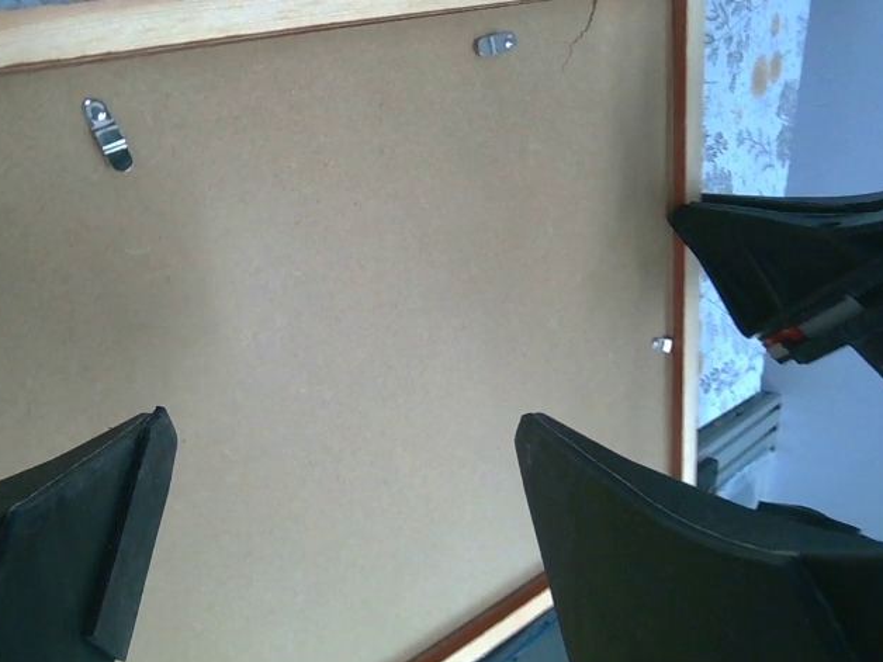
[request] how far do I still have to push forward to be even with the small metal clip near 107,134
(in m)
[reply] 0.106 metres
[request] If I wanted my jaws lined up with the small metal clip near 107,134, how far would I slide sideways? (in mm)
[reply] Left by 82 millimetres
